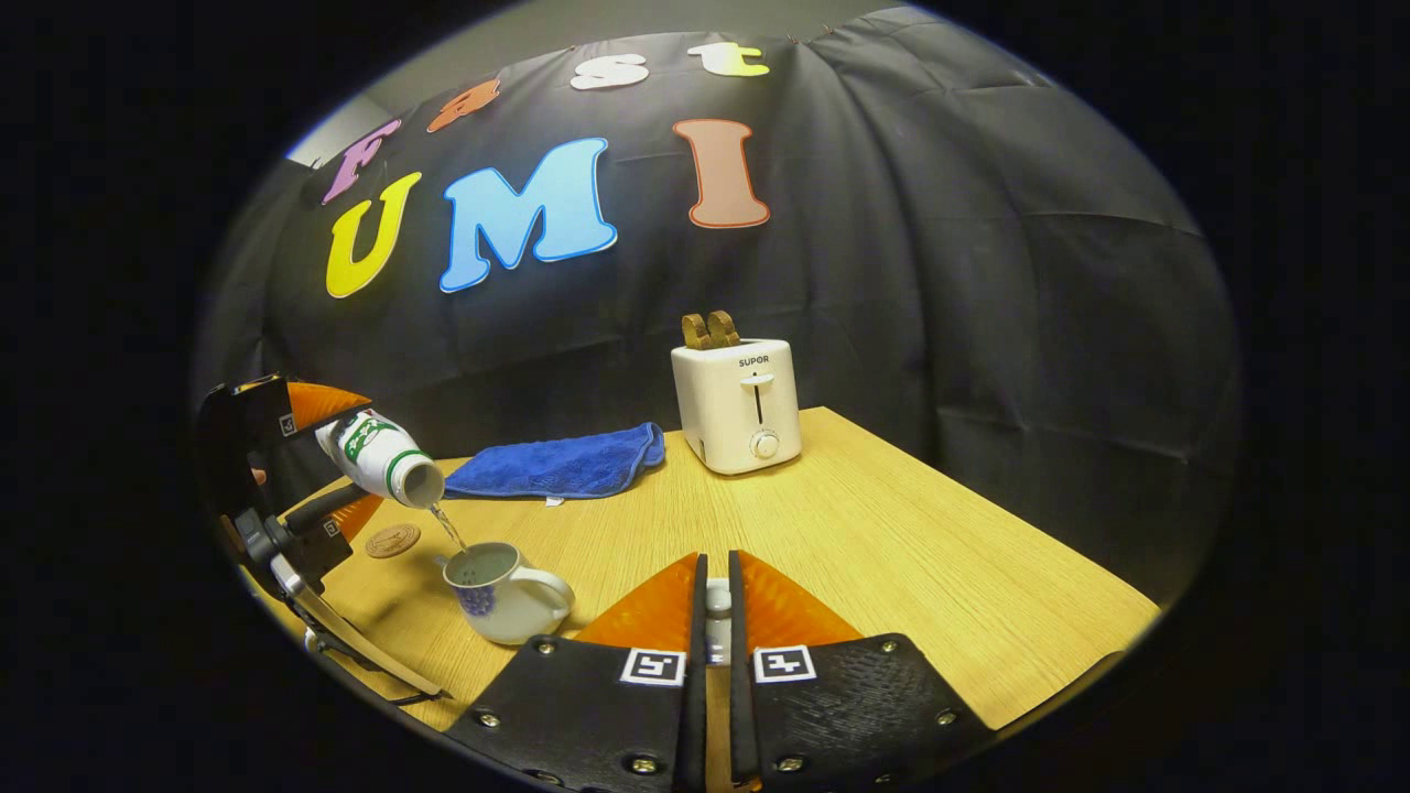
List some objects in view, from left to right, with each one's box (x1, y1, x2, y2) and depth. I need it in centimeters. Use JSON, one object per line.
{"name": "colorful letter cutout", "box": [441, 138, 617, 293], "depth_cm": 51.7}
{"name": "white ceramic mug", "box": [443, 542, 575, 644], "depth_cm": 15.6}
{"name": "blue towel", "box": [446, 422, 664, 499], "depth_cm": 44.6}
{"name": "white toaster", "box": [671, 339, 802, 475], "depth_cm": 40.4}
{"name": "colorful letter cutout", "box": [673, 119, 770, 228], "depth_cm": 58.9}

